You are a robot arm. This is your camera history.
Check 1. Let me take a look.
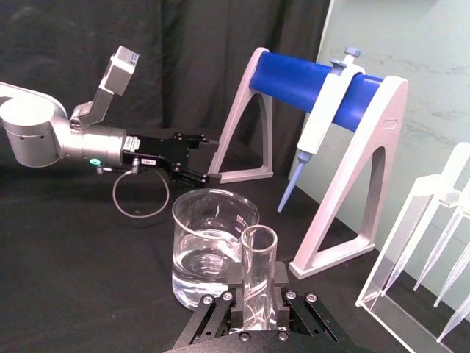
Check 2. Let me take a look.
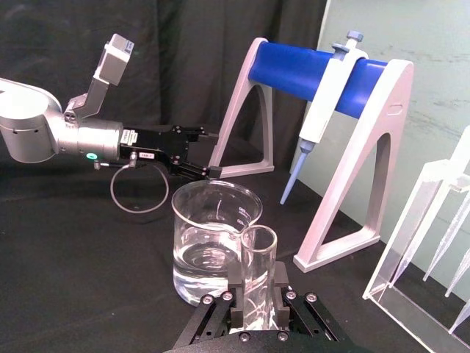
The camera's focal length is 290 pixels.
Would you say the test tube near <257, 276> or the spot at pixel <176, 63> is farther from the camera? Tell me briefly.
The spot at pixel <176, 63>, I'd say.
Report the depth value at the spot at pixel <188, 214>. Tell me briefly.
Somewhere near 32.9cm.
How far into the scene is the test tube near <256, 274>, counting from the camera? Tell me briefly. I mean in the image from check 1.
Somewhere near 13.1cm.
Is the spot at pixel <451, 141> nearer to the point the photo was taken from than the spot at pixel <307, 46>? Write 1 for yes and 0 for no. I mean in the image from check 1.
1
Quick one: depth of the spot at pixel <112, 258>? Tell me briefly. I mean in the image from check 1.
Roughly 39.1cm.
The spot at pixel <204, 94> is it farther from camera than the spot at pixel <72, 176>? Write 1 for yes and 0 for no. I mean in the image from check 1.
1
